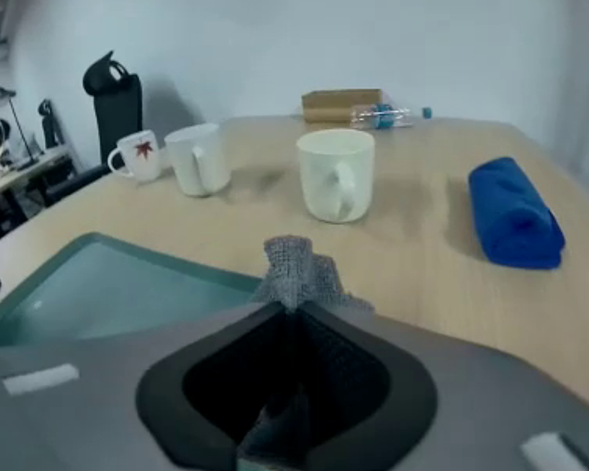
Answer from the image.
The camera is separated from the cloth near [297, 270] by 12.0 centimeters.
The depth of the point at [314, 53] is 62.0 centimeters.
Of the point at [377, 177] and the tray near [97, 279], the more remote from the camera is the point at [377, 177].
The depth of the point at [477, 150] is 37.4 centimeters.
The point at [419, 283] appears at a camera distance of 18.3 centimeters.
The distance from the tray near [97, 279] to the point at [377, 177] is 38.8 centimeters.
The estimated depth of the point at [155, 91] from the camera is 94.6 centimeters.
The point at [89, 108] is at a depth of 126.2 centimeters.
